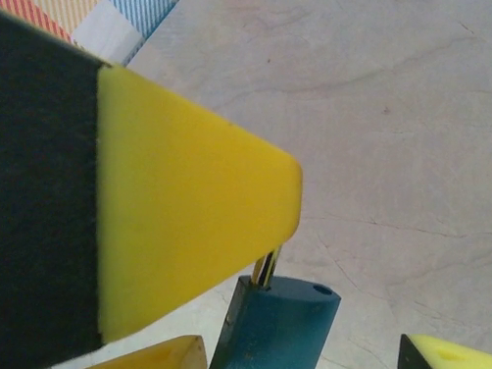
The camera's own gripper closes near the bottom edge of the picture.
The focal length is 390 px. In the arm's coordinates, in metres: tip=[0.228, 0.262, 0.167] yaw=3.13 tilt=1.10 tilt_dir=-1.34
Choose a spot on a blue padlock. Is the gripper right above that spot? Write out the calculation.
Blue padlock: pixel (277, 325)
Where the gripper would land: (302, 354)
Offset right in the picture ≈ 0.004 m
Offset up in the picture ≈ 0.002 m
Picture right, in the arm's axes = (cos(yaw), sin(yaw)) = (cos(3.13), sin(3.13)) = (-1.000, 0.012)
Picture up, in the arm's axes = (-sin(yaw), cos(yaw)) = (-0.012, -1.000)
Move = offset right * picture right + offset up * picture up = 0.004 * (-1.000, 0.012) + 0.002 * (-0.012, -1.000) = (-0.004, -0.002) m
Target = tip + move = (0.228, 0.262) + (-0.004, -0.002) = (0.224, 0.260) m
Distance to move = sqrt((-0.004)^2 + (-0.002)^2) = 0.004 m
Lined up (within 0.02 m)? 0.004 < 0.02, so yes
